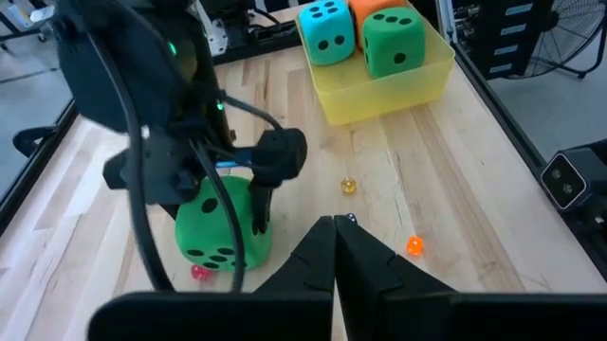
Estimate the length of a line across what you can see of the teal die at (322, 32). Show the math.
Real span ≈ 8.6 cm
Opposite edges: (302, 37), (353, 25)
Span in the image = √((353 - 302)² + (37 - 25)²) = 52 px
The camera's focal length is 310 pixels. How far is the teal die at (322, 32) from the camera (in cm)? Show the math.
Distance = focal length × real span / span in the image = 310 × 8.6 / 52 = 51.3 cm
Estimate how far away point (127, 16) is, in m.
0.16
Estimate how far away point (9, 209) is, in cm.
47.7
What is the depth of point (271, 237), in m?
0.35
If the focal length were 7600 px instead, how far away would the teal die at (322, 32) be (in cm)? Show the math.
Distance = focal length × real span / span in the image = 7600 × 8.6 / 52 = 1256.9 cm
